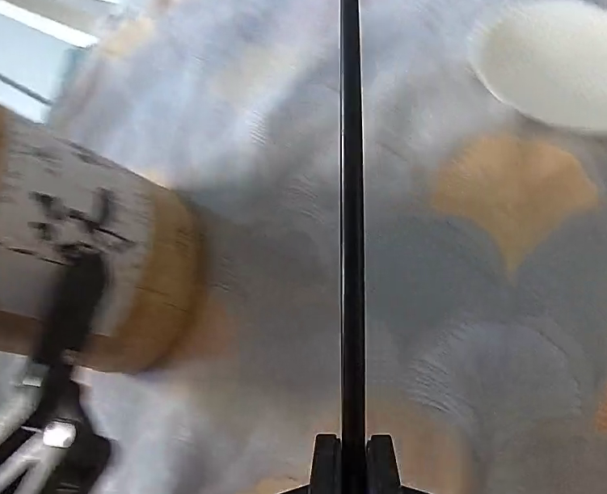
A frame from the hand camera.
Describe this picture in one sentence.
A robot gripper camera looks down at a grey cloth with a fan-shaped leaf pattern, with a tan cylindrical object bearing a white label on the left and part of a white round object at the upper right.
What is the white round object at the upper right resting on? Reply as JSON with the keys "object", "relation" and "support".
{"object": "white round object", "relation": "on", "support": "patterned cloth"}
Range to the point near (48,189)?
18.3 cm.
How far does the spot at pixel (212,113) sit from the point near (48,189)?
11.4 cm.
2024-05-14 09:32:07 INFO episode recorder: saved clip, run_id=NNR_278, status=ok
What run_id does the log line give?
NNR_278
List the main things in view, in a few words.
Labelled tan cylinder, white round object, patterned cloth, black gripper parts
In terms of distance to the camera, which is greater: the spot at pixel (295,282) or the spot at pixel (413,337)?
The spot at pixel (295,282).
